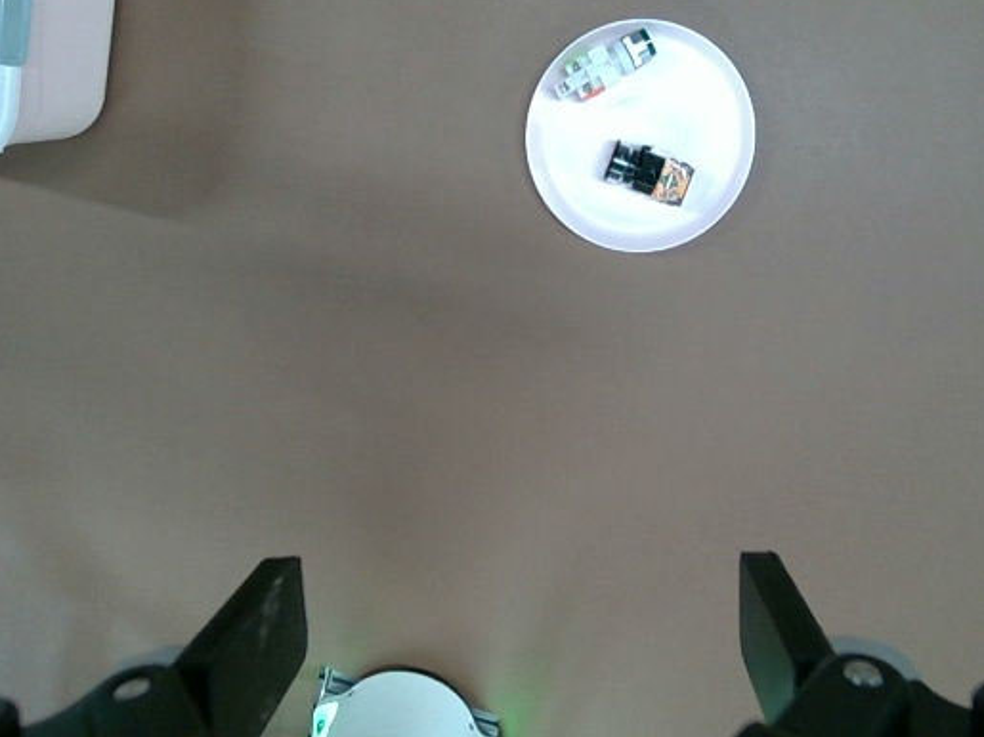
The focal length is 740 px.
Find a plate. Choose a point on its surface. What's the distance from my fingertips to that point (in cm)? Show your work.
Where the fingertips would meet: pixel (521, 568), depth ≈ 16.4 cm
Plate: pixel (686, 105), depth ≈ 59.9 cm
Forward = object depth − fingertip depth = 59.9 − 16.4 = 43.5 cm
Right of the fingertips ≈ 10.5 cm
Down from the fingertips ≈ -21.6 cm
Straight-line distance = √(forward² + right² + down²) = √(43.5² + 10.5² + (-21.6)²) = 49.7 cm
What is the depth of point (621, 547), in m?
0.69
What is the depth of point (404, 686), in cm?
72.1
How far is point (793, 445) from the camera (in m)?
0.66
